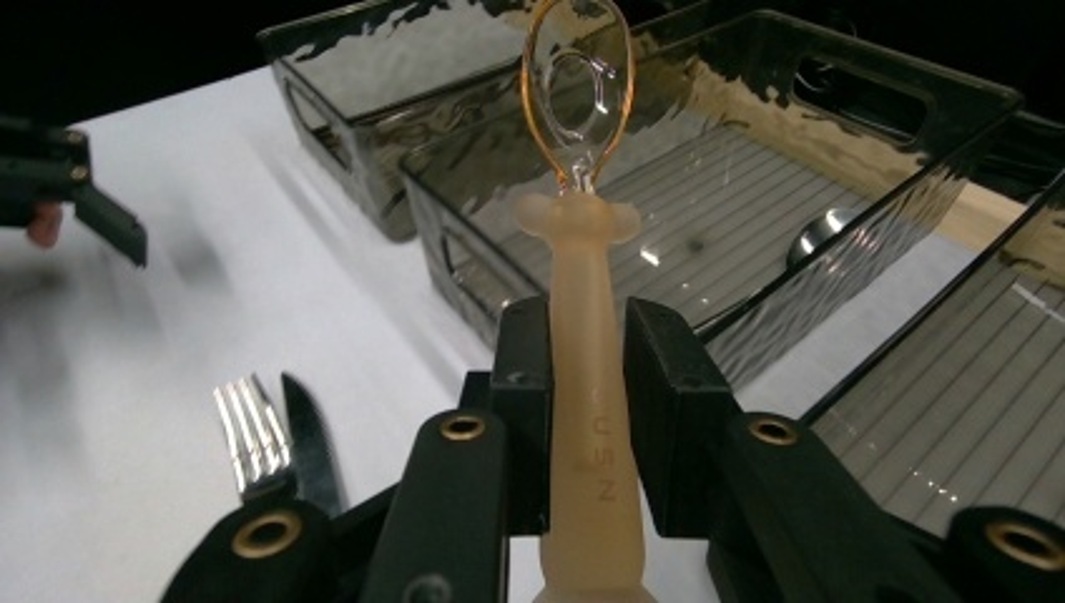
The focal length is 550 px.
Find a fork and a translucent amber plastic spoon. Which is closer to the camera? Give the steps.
Fork: pixel (257, 438), depth ~ 23.8 cm
Translucent amber plastic spoon: pixel (611, 561), depth ~ 7.4 cm
Depths: 7.4 < 23.8
Closer to the camera: translucent amber plastic spoon
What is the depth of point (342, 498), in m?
0.22
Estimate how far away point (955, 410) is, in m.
0.23
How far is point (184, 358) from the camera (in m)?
0.27
